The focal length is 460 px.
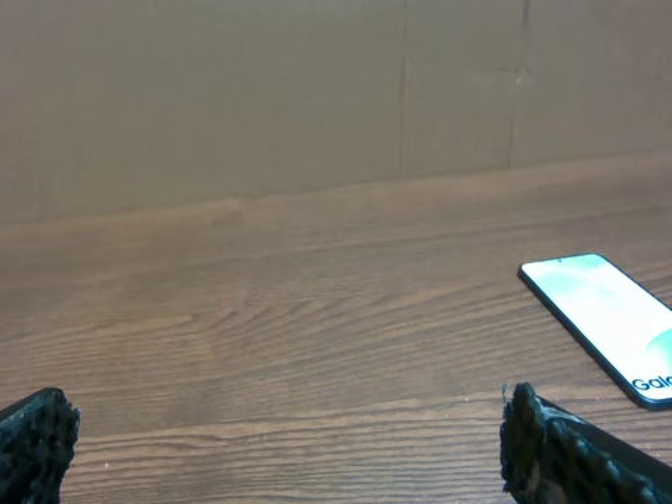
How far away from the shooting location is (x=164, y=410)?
1.001 ft

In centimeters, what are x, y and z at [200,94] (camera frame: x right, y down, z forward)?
(-16.9, -19.7, 55.4)

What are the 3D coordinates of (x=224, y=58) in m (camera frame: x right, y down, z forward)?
(-0.134, -0.234, 0.536)

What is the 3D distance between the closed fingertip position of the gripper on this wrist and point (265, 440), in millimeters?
209

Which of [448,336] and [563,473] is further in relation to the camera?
[448,336]

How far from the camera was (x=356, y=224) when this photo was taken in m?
0.524

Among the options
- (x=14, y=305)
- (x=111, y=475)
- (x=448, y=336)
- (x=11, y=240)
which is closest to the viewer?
(x=111, y=475)

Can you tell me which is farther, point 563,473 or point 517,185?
point 517,185

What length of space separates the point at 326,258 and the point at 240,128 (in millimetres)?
233

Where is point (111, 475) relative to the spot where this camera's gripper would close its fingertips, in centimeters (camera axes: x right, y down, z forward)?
(-12.7, 10.3, 17.0)

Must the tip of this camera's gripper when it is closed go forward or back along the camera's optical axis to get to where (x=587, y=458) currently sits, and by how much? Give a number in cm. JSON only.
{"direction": "back", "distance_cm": 1.9}

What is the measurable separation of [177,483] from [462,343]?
0.716 ft

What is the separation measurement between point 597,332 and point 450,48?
38.0 centimetres

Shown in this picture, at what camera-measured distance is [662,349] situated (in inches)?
12.71

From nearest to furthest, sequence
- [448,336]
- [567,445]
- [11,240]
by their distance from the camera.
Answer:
[567,445] → [448,336] → [11,240]

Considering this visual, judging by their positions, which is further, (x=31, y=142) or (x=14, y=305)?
(x=31, y=142)

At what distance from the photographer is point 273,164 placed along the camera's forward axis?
60.8cm

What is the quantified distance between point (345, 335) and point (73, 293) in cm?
28.6

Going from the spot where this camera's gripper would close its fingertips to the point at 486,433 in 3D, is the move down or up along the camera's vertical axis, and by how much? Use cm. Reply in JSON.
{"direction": "down", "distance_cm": 7.6}

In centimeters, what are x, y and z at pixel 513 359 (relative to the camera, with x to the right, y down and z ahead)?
(12.4, 7.6, 33.4)

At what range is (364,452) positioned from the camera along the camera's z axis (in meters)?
0.273

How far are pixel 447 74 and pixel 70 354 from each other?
520 mm

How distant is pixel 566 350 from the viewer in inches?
13.32

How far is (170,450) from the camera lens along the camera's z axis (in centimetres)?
27.8

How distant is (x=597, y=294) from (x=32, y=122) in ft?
2.130

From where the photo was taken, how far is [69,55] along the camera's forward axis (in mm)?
515

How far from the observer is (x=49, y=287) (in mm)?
452
